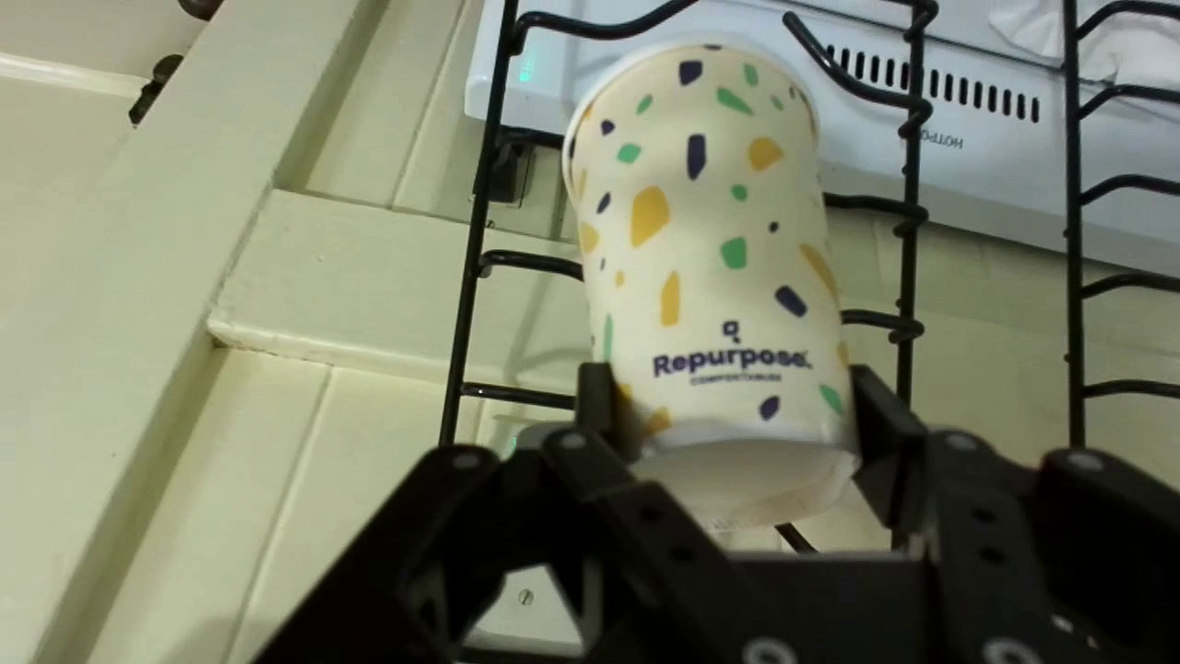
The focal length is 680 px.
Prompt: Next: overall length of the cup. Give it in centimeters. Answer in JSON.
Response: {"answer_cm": 12.9}

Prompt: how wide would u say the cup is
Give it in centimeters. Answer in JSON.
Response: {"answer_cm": 5.9}

